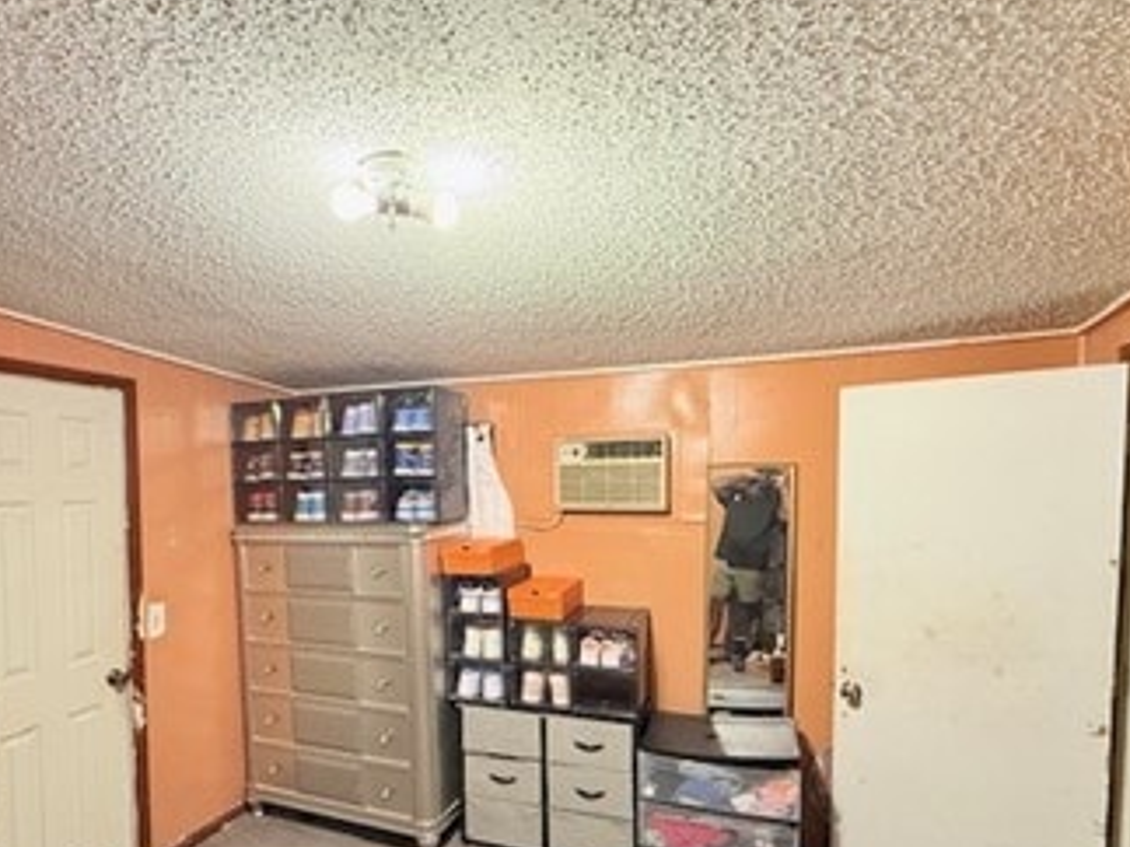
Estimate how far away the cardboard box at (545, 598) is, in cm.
294.1
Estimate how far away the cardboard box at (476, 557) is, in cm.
299.3
